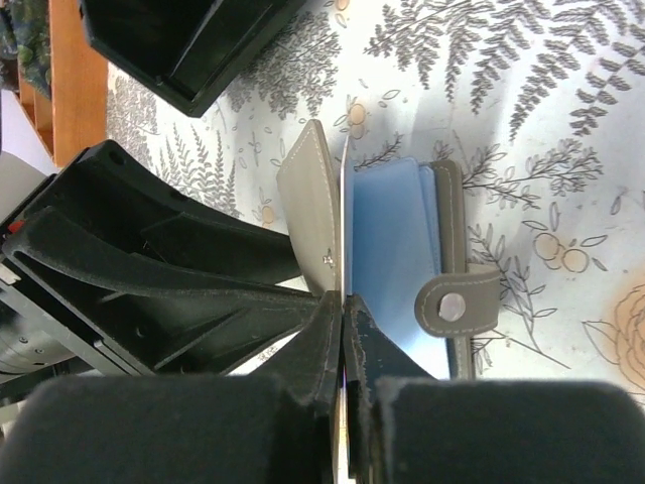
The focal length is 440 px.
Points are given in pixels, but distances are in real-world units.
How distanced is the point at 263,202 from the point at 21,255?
0.140 m

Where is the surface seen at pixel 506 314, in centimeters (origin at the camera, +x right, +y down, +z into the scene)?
(7.0, 2.8, 16.2)

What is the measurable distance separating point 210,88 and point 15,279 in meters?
0.134

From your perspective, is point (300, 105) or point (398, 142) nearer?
point (398, 142)

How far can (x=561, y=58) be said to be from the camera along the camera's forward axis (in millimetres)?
136

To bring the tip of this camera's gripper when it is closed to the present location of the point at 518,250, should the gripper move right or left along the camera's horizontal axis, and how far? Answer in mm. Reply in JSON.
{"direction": "right", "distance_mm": 64}

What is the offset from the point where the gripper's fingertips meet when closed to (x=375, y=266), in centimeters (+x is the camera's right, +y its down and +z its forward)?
(1.4, -1.0, 2.5)

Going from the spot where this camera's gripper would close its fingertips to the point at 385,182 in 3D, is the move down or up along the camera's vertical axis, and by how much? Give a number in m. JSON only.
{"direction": "up", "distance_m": 0.043}

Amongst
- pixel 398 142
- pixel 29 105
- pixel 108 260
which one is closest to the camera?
pixel 108 260

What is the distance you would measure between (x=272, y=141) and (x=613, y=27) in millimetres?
178

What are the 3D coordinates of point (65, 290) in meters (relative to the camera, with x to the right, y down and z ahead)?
(-0.095, 0.018, 0.166)

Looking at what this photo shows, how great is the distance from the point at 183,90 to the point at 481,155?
0.572 ft

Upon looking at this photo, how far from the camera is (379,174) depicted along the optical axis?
0.171 m

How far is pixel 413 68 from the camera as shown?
179 mm

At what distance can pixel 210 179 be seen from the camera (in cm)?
32.3

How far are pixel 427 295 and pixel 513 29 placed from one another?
0.097 metres

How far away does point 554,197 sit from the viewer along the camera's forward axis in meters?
0.143

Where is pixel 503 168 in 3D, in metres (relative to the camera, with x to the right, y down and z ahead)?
(0.066, -0.027, 0.156)

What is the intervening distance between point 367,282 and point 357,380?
0.102 m

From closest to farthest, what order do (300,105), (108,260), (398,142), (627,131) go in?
(627,131), (108,260), (398,142), (300,105)

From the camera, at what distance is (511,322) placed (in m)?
0.161

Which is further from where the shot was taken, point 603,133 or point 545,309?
point 545,309

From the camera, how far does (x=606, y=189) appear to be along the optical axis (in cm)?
13.1

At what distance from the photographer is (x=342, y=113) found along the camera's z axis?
0.214 meters

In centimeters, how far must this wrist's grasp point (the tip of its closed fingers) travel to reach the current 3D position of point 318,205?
4.0

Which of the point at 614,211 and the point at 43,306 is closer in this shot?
the point at 614,211

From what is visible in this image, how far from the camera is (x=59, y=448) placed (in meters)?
0.031
